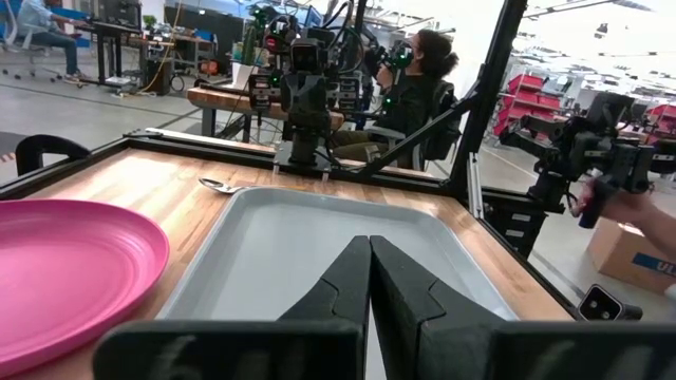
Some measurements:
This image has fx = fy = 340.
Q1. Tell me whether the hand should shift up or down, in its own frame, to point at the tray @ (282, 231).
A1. down

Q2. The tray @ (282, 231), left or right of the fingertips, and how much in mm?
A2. left by 96 millimeters

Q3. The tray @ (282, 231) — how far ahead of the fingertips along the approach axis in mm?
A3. 355 millimeters

